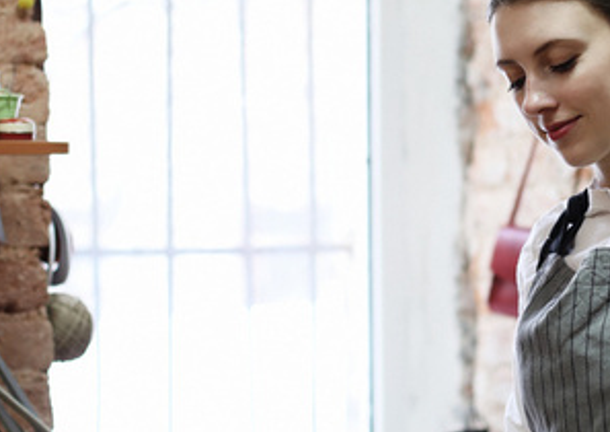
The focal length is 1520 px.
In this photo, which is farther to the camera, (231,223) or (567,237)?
(231,223)

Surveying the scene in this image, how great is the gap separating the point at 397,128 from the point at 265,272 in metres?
0.49

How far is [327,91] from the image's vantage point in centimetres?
360

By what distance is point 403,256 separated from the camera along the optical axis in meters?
3.66

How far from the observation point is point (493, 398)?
3.49 m

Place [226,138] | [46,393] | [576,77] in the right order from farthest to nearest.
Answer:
[226,138], [46,393], [576,77]

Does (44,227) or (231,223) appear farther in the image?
(231,223)

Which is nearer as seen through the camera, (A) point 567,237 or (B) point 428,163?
(A) point 567,237

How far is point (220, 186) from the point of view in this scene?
11.3ft

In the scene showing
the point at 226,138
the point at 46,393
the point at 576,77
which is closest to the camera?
the point at 576,77

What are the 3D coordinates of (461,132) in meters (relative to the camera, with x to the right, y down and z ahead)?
(0.37, -0.20, 3.59)

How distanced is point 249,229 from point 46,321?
0.98 metres

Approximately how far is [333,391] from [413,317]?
270mm

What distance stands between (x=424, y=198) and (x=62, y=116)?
0.92 meters

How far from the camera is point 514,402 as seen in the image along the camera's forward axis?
1982mm

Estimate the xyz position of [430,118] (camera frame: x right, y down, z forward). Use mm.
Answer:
(303, -236, 3659)

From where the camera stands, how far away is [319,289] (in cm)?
357

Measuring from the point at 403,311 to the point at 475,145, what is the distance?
1.47 feet

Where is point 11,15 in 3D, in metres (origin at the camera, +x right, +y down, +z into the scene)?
(-0.48, -0.33, 2.52)

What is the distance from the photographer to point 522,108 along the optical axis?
1805 millimetres

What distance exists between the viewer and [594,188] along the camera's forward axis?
6.30ft

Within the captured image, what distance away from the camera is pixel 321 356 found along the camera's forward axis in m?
3.58

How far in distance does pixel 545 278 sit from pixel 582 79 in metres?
0.29
